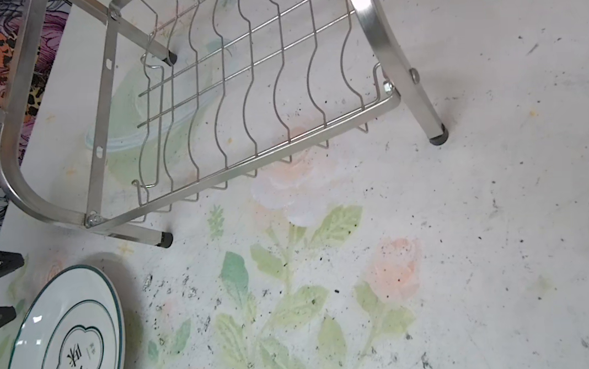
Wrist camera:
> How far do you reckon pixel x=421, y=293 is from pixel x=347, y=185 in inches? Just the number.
4.2
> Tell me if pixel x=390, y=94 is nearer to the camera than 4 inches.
no
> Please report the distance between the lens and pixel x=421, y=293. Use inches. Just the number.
10.2
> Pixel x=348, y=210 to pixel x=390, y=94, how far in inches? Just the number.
4.6
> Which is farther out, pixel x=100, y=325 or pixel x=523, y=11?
pixel x=100, y=325
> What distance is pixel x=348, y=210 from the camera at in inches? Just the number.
12.4
